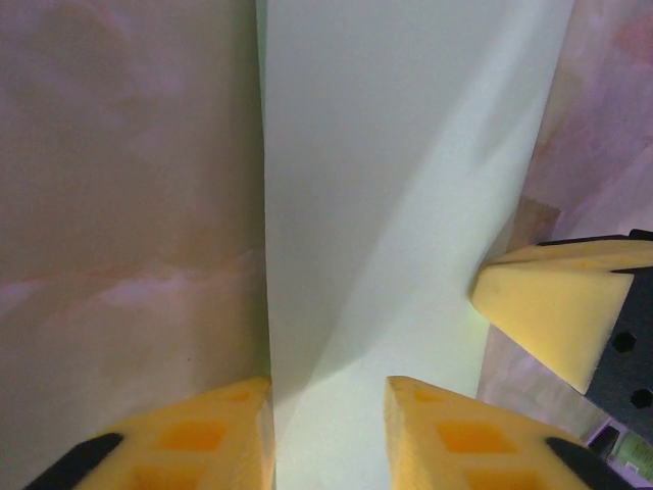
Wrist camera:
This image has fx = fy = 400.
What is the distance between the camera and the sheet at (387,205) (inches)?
3.8 inches.

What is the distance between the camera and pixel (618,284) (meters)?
0.105 meters.

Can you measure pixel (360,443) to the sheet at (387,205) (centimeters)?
7.7 centimeters.

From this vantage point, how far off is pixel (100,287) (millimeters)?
65 millimeters.

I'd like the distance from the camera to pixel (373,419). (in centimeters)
12.5 centimeters.

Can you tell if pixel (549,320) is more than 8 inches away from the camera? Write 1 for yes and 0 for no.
0

